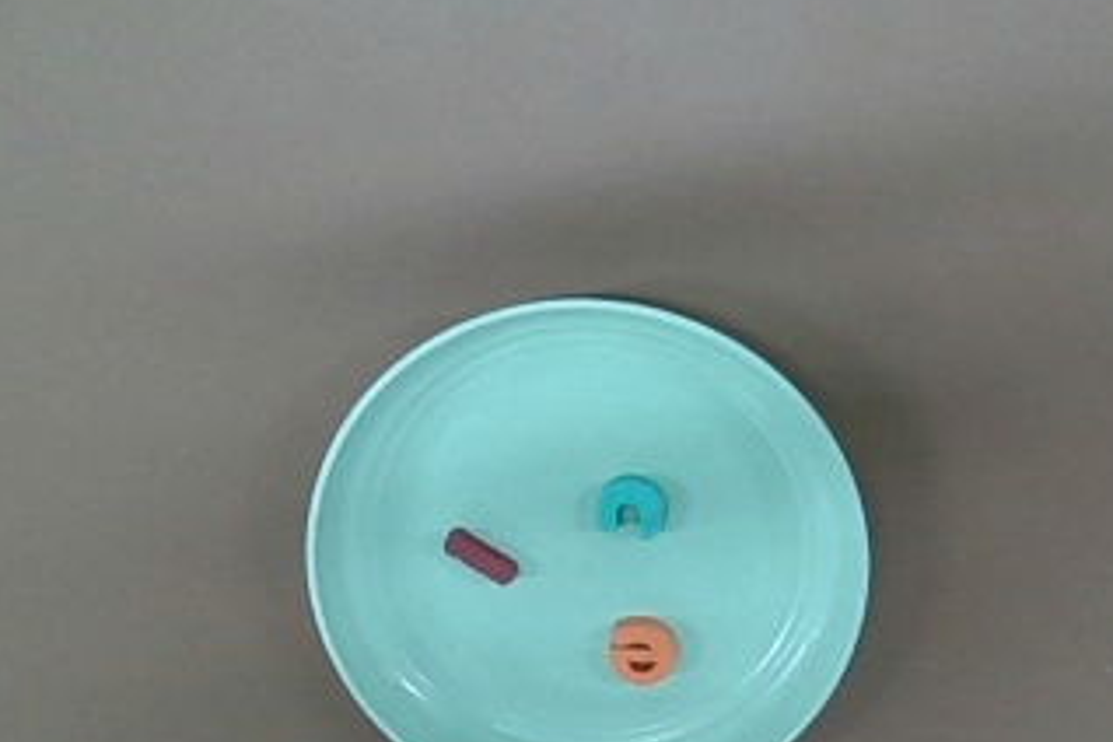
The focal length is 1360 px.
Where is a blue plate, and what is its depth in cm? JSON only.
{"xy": [498, 428], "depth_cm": 48.3}
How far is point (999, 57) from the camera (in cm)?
45.0
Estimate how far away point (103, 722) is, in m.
0.53
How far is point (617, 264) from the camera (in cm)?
47.2
